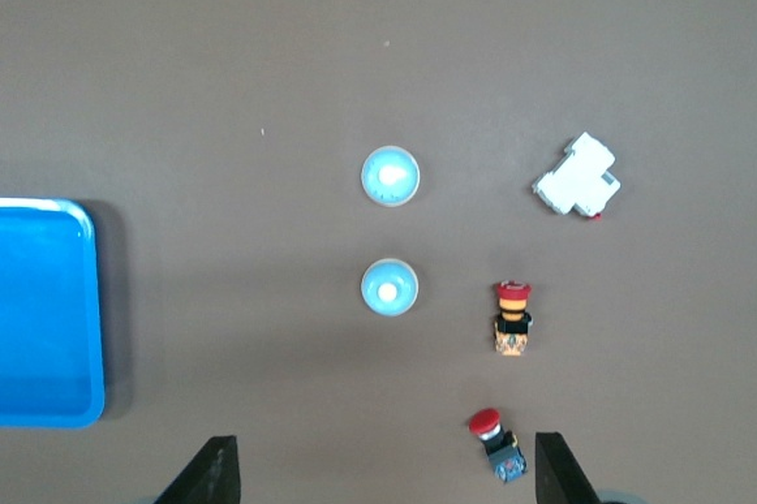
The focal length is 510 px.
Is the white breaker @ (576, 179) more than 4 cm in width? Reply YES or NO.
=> YES
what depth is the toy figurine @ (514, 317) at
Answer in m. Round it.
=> 0.55
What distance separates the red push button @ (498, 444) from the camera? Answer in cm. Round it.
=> 57
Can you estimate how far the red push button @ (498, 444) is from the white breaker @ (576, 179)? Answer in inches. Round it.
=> 12
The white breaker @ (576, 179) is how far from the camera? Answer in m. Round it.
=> 0.52
